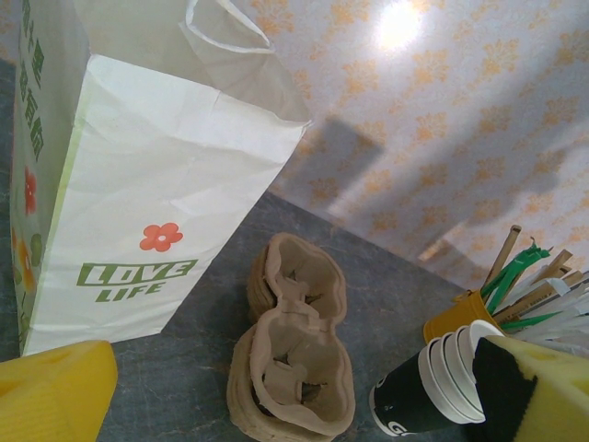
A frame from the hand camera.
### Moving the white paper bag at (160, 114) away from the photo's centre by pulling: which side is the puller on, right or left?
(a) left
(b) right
a

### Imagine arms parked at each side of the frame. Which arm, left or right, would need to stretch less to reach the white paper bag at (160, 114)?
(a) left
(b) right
a

